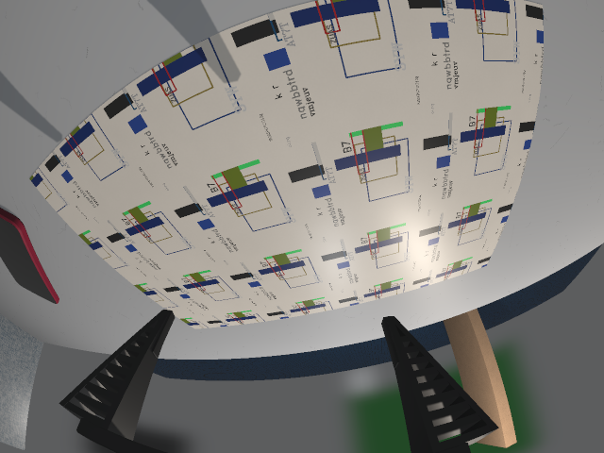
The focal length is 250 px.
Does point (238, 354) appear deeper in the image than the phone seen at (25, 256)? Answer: Yes.
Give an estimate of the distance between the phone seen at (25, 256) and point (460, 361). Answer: Approximately 2101 mm.
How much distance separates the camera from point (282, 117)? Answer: Approximately 92 mm.
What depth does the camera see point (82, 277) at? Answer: Approximately 166 mm.
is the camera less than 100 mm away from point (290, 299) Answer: No.
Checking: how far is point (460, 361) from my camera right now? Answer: Approximately 1385 mm.
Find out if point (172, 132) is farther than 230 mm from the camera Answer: No.
